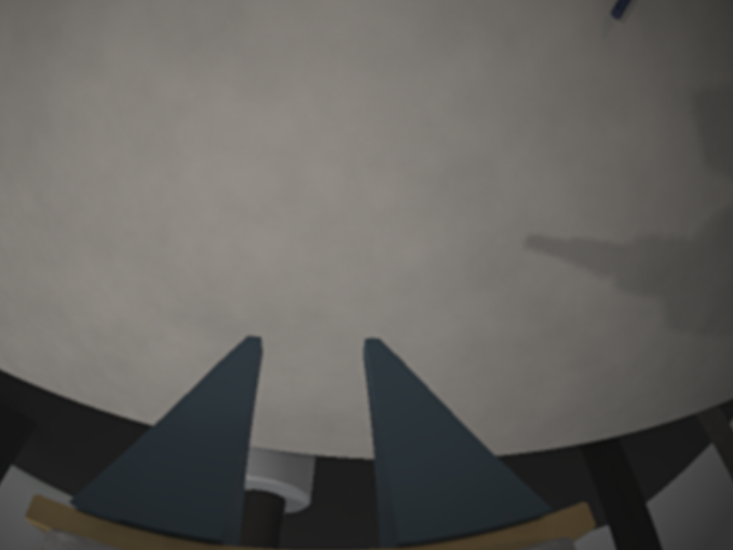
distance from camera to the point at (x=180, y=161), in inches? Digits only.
5.9
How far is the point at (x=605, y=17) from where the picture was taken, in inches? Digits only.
4.6
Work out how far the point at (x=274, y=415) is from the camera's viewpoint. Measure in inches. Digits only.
9.9
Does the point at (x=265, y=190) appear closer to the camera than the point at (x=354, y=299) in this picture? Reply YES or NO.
YES
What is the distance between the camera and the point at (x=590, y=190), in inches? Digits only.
6.5
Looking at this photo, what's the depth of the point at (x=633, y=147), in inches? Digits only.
6.0
